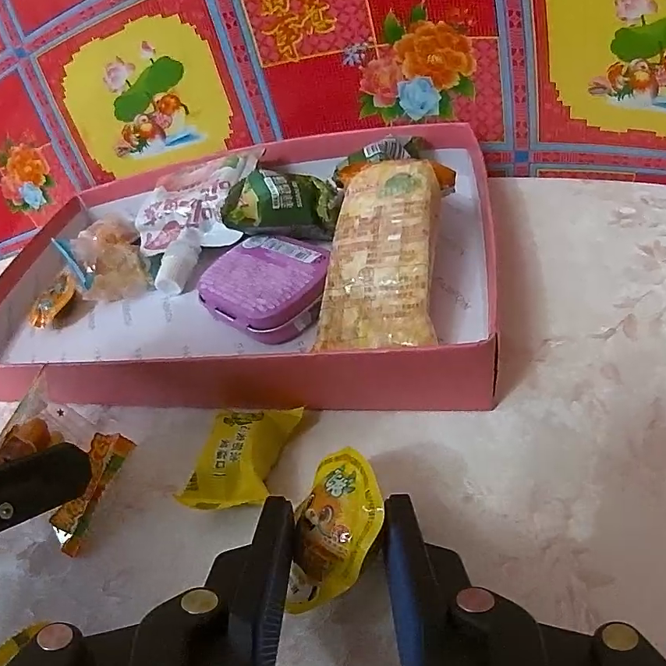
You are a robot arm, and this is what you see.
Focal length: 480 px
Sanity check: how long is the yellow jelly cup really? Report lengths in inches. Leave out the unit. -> 1.5
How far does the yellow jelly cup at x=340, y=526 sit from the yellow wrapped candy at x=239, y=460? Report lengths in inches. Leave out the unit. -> 1.6
